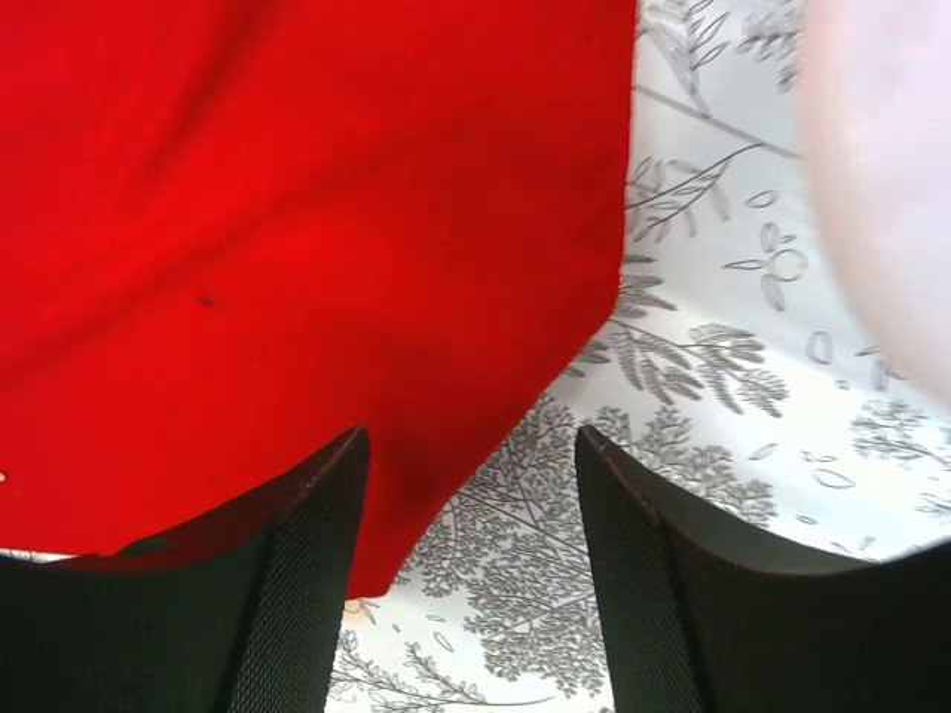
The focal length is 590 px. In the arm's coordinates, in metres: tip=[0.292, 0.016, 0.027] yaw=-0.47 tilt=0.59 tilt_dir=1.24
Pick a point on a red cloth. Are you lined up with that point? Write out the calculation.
Red cloth: pixel (294, 222)
Spot straight below the gripper: (477, 414)
Offset right in the picture: about -0.046 m
Offset up in the picture: about 0.054 m
Picture right, in the arm's axes = (cos(yaw), sin(yaw)) = (cos(-0.47), sin(-0.47)) = (0.892, -0.453)
Picture up, in the arm's axes = (-sin(yaw), cos(yaw)) = (0.453, 0.892)
Move = offset right * picture right + offset up * picture up = -0.046 * (0.892, -0.453) + 0.054 * (0.453, 0.892) = (-0.017, 0.069) m
Target = tip + move = (0.292, 0.016) + (-0.017, 0.069) = (0.275, 0.085) m
Length of the move = sqrt((-0.017)^2 + 0.069^2) = 0.071 m
Lined up (within 0.02 m)? 0.071 >= 0.02, so no
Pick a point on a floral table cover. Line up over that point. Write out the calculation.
Floral table cover: pixel (731, 370)
Spot straight below the gripper: (477, 414)
Offset right in the picture: about 0.067 m
Offset up in the picture: about 0.015 m
Picture right, in the arm's axes = (cos(yaw), sin(yaw)) = (cos(-0.47), sin(-0.47)) = (0.892, -0.453)
Picture up, in the arm's axes = (-sin(yaw), cos(yaw)) = (0.453, 0.892)
Move = offset right * picture right + offset up * picture up = 0.067 * (0.892, -0.453) + 0.015 * (0.453, 0.892) = (0.067, -0.017) m
Target = tip + move = (0.292, 0.016) + (0.067, -0.017) = (0.359, -0.001) m
Length of the move = sqrt(0.067^2 + (-0.017)^2) = 0.069 m
Lined up already (within 0.02 m)? 0.069 >= 0.02, so no
